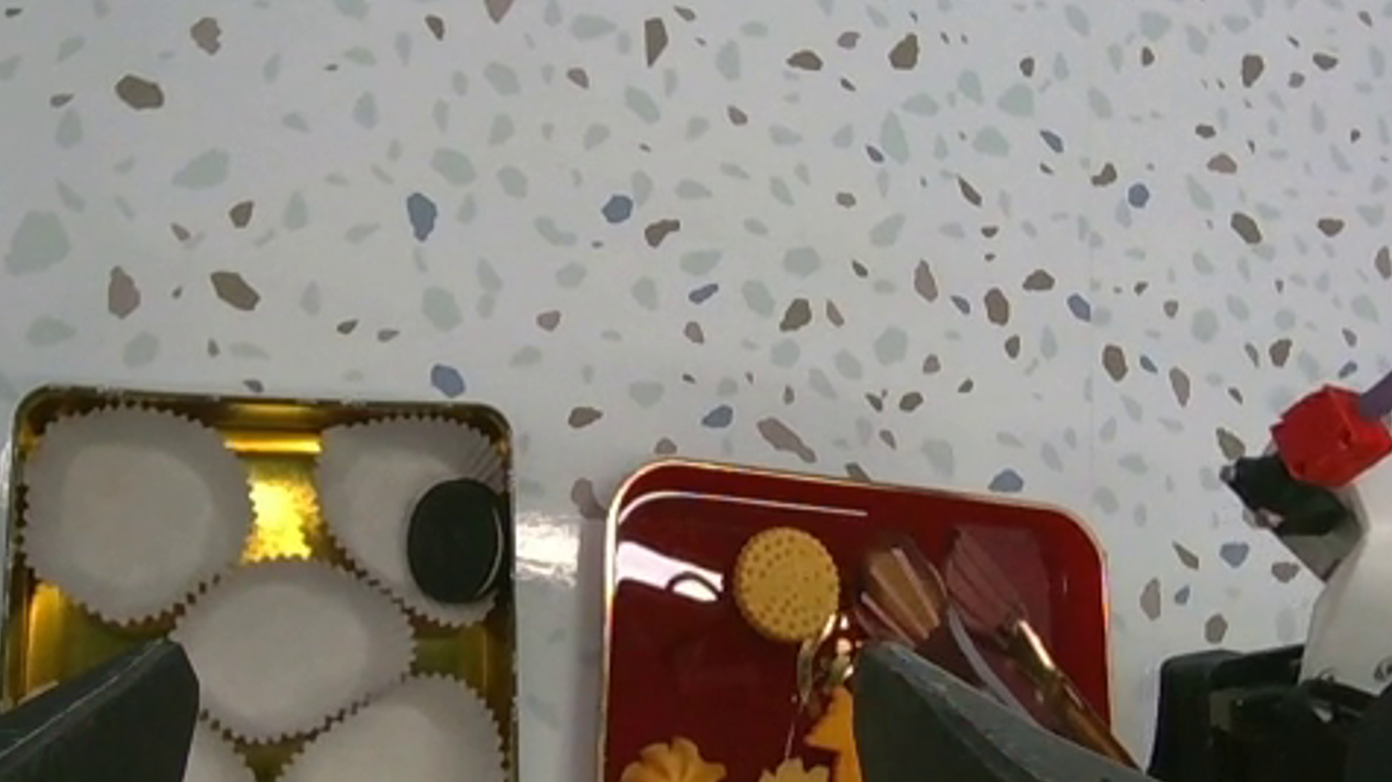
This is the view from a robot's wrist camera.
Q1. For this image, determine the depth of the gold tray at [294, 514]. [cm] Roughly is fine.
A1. 42 cm

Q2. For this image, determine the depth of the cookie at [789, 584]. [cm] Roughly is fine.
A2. 48 cm

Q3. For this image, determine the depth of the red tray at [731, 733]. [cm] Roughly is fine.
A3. 47 cm

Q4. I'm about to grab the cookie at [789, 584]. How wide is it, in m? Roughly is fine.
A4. 0.05 m

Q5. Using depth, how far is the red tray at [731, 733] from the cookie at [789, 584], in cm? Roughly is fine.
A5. 7 cm

